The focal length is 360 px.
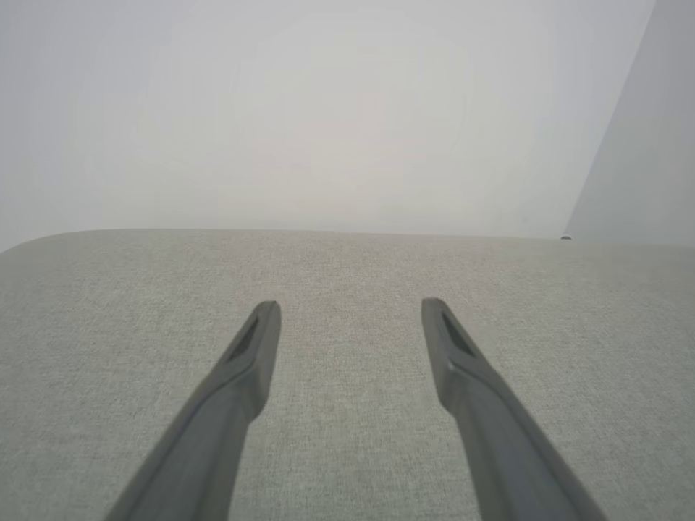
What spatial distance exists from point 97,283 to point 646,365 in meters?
0.493

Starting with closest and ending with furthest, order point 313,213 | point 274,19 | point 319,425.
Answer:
point 319,425
point 274,19
point 313,213

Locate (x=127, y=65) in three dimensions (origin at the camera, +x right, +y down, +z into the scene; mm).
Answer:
(-330, -294, 539)

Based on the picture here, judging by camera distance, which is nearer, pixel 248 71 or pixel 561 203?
pixel 248 71

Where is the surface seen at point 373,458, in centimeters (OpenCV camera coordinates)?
(1.6, 11.6, 20.1)

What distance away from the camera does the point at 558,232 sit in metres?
0.761

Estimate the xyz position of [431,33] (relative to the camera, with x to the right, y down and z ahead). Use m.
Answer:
(0.134, -0.359, 0.562)

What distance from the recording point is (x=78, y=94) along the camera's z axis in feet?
1.797

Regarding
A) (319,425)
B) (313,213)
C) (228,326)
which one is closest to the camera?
(319,425)

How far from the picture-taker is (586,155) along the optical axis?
68.3 cm

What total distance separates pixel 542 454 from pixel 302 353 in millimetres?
222

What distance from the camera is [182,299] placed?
1.036ft

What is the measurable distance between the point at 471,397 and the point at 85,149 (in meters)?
0.718

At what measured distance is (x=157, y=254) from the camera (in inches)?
15.51

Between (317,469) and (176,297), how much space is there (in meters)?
0.204

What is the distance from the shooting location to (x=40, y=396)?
225 millimetres

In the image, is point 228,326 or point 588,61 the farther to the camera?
point 588,61

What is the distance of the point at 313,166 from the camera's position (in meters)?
0.643

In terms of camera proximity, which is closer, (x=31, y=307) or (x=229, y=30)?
(x=31, y=307)

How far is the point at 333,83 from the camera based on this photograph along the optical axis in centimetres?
58.3

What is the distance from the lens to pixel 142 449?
19.9cm

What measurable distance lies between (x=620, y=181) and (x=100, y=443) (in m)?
0.922

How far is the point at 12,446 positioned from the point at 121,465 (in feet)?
0.227
